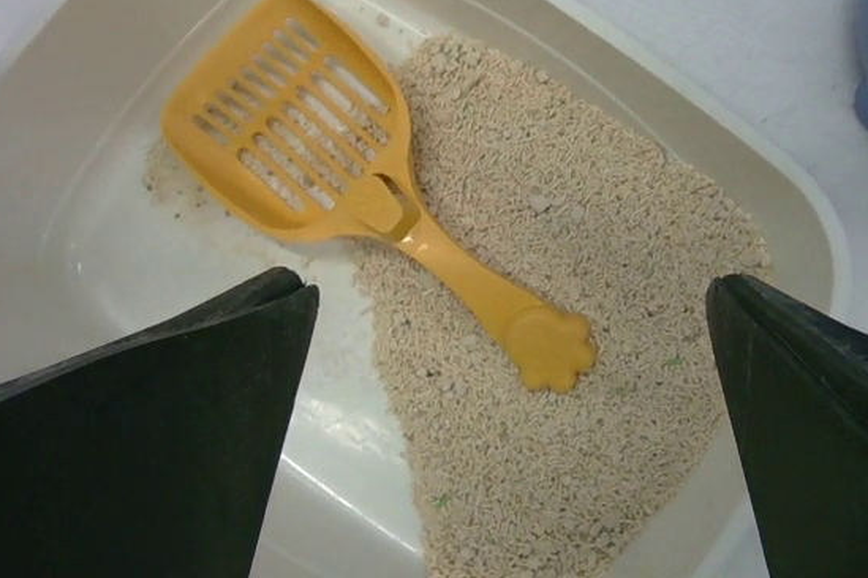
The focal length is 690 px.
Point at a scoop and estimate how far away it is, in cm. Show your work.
Pixel: (286, 112)
Edges: (216, 46), (561, 391)
Size in the image = sqrt((561 - 216)^2 + (391 - 46)^2) = 488 px
Physical size ≈ 24.0 cm
Depth = focal length * physical size / size in the image = 690 * 24.0 / 488 = 33.9 cm
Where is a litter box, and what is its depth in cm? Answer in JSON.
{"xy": [54, 247], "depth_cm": 34.6}
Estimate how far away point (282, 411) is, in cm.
13.3
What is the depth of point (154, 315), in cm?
34.9
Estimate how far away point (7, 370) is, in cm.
27.7
